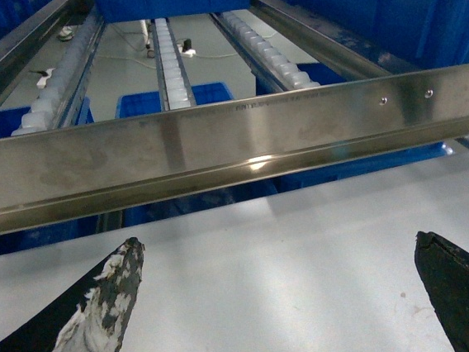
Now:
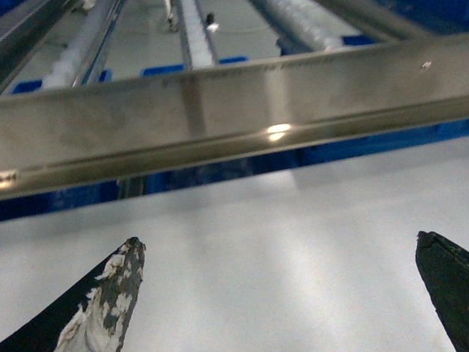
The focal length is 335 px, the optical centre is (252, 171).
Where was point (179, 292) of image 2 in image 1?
[160, 324]
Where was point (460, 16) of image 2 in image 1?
[413, 54]
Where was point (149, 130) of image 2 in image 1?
[128, 167]
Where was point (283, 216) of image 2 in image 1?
[260, 243]
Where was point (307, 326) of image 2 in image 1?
[286, 350]
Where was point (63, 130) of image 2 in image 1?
[44, 170]
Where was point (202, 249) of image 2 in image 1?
[182, 279]
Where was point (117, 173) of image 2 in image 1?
[97, 208]
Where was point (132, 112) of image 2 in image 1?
[112, 151]
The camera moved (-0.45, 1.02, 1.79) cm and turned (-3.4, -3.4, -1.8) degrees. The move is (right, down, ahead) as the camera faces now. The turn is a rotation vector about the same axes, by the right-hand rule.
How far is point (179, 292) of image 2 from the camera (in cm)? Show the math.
Same point in image 1: (160, 324)
Lens distortion: small
With the camera's turn undone = (160, 324) rotated by (3.4, 3.4, 1.8) degrees = (179, 296)
Disparity in y = 296 - 292 = 4 px, too small to triangulate
Depth by eye ≈ 32.3 cm
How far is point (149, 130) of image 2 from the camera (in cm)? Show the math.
Same point in image 1: (128, 167)
Lens distortion: small
With the camera's turn undone = (128, 167) rotated by (3.4, 3.4, 1.8) degrees = (150, 144)
Disparity in y = 144 - 130 = 14 px
Pixels from centre = 144 - 171 = -27 px
Depth = (focal length * move down - pixels from centre * move ahead) / disparity = (335 * 1.02 - (-27) * 1.79) / 14 = (341.7 - (-48.33)) / 14 = 390.03 / 14 = 27.9 cm
